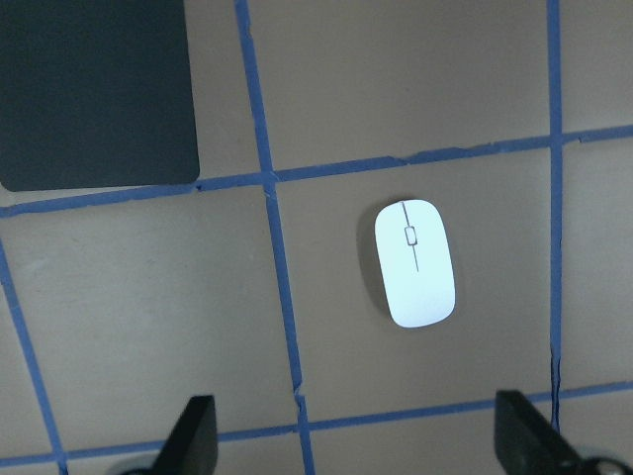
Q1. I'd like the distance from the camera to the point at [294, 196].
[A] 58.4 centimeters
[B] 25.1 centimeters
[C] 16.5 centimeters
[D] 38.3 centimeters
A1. D

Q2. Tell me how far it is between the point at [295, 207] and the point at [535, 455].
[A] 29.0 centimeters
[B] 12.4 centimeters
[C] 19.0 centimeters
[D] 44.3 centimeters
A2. A

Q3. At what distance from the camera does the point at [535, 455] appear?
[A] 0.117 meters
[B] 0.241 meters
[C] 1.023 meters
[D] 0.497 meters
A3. A

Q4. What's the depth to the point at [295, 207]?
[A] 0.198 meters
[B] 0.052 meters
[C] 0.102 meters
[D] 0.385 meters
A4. D

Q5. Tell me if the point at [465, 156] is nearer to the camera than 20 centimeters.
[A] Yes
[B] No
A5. B

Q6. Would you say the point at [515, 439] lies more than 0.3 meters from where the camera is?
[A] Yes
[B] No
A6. B

